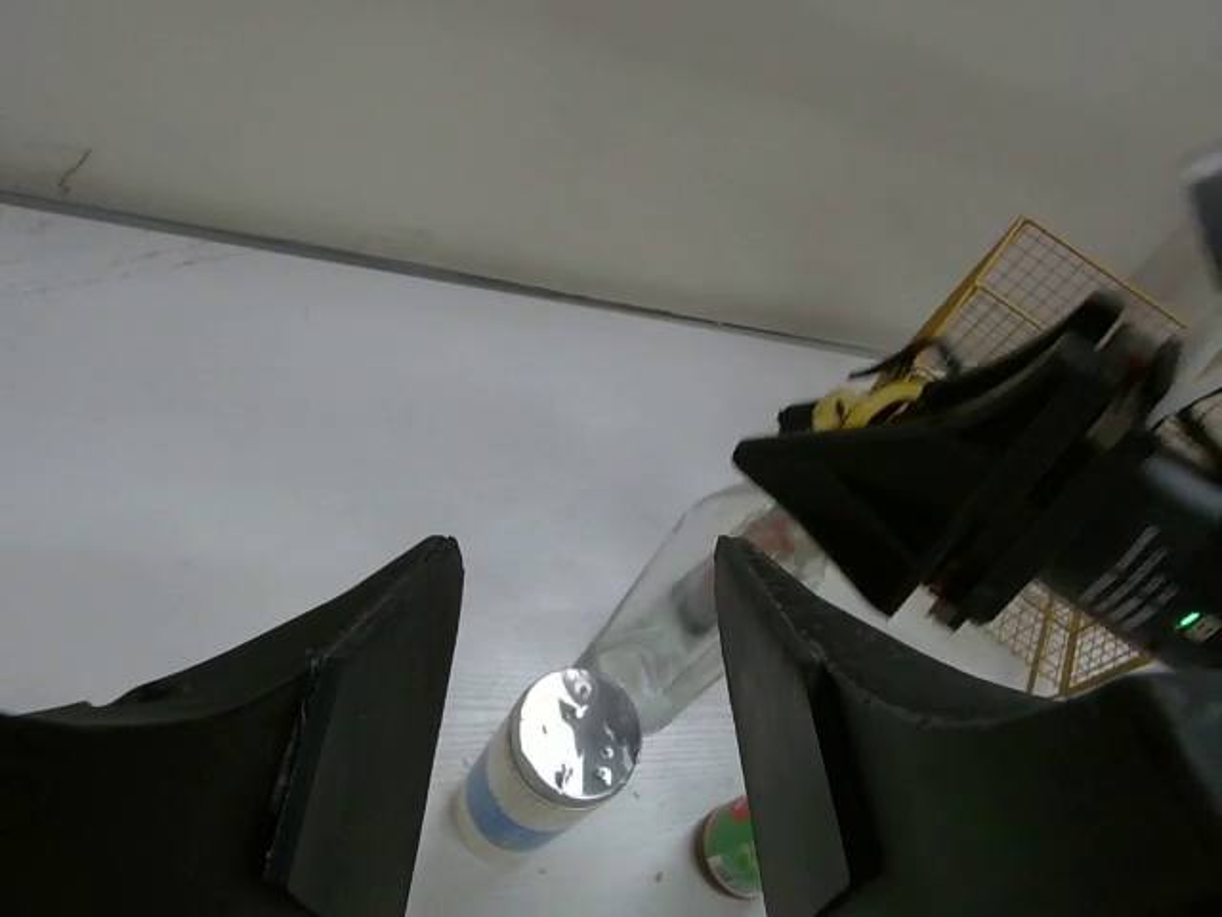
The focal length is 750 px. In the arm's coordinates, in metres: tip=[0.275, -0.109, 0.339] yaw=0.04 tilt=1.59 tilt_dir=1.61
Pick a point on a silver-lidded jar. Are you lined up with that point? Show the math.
Silver-lidded jar: pixel (562, 753)
Going straight down, the gripper lands at: (399, 883)
Offset right in the image ≈ 0.045 m
Offset up in the image ≈ 0.024 m
Image right, in the arm's axes = (cos(yaw), sin(yaw)) = (cos(0.04), sin(0.04)) = (0.999, 0.040)
Image up, in the arm's axes = (-sin(yaw), cos(yaw)) = (-0.040, 0.999)
Move = offset right × image right + offset up × image up = 0.045 × (0.999, 0.040) + 0.024 × (-0.040, 0.999) = (0.044, 0.026) m
New position = tip + move = (0.275, -0.109) + (0.044, 0.026) = (0.319, -0.083) m
Distance to move = √(0.044² + 0.026²) = 0.051 m
Lined up (within 0.02 m)? 0.051 ≥ 0.02, so no
